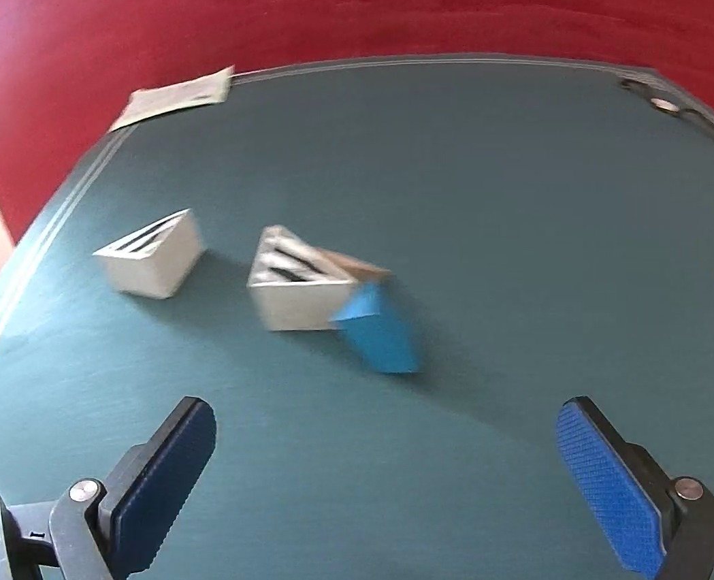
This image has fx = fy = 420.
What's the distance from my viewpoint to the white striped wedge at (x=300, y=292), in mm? The depth is 173 mm.
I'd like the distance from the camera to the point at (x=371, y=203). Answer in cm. Approximately 25.7 cm.
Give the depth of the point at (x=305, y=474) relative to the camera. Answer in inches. The depth is 5.7 in.
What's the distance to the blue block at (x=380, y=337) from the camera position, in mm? Around 157 mm.
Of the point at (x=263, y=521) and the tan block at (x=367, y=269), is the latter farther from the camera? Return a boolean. True
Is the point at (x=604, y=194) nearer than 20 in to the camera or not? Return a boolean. True
